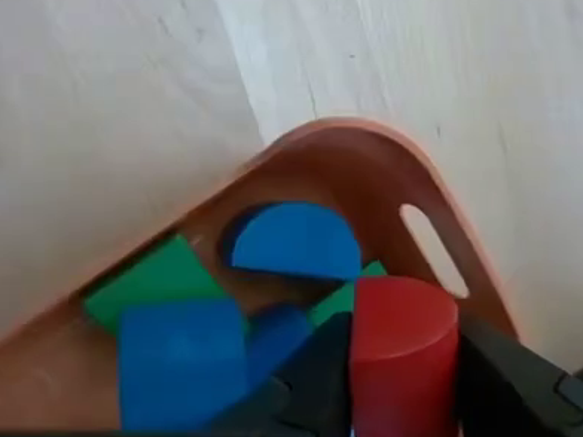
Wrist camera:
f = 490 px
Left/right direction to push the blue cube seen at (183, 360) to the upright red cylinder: right.
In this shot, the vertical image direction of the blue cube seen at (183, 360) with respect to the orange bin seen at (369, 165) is down.
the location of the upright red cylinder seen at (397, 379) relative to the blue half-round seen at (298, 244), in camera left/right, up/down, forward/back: 2.3 cm to the right, 2.3 cm down and 5.2 cm back
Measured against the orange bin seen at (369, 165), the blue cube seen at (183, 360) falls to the left in the image.
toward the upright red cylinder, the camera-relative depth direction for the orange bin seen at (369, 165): closer
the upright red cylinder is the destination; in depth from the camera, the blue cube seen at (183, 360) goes closer
